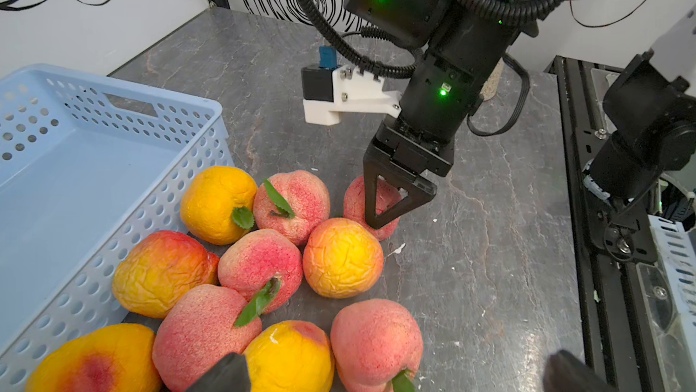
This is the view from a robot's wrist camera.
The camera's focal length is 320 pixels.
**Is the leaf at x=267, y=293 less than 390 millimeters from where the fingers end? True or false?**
True.

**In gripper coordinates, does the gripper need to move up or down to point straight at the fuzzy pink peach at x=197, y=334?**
Down.

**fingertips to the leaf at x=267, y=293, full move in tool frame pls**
Left 101 millimeters; down 97 millimeters; forward 126 millimeters.

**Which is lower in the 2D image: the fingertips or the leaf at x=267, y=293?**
The fingertips.

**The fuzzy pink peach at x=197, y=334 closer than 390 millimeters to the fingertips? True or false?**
True.

